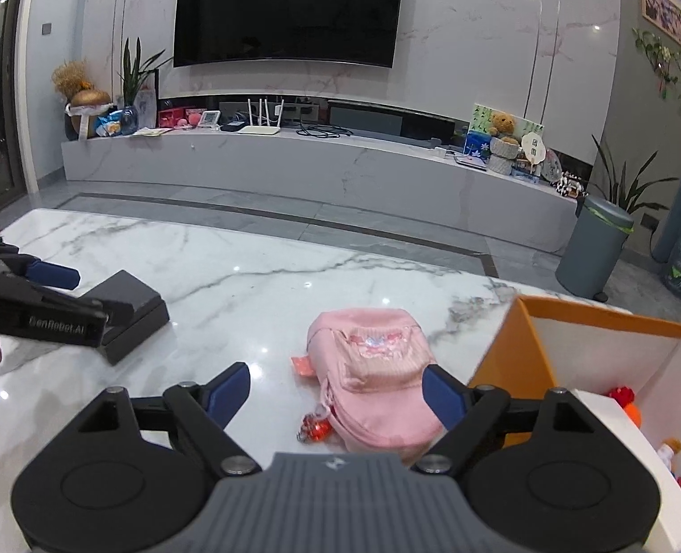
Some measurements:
The distance of the small pink backpack at [374, 372] from the red charm at [313, 428] is about 56 mm.
Ranking the spot at [528, 274] and the red charm at [313, 428] by depth, the farther comes out as the spot at [528, 274].
The segment joining the spot at [235, 110] and the grey bin at [593, 252] has a length of 1818 mm.
From where the picture was taken, the small pink backpack at [374, 372] is about 204 mm away.
The photo places the orange box at [610, 367] at a depth of 185 mm.
The grey bin at [593, 252] and the spot at [337, 375] differ in depth, and the closer of them is the spot at [337, 375].
The distance between the lens and the spot at [311, 90] is 1488 mm.
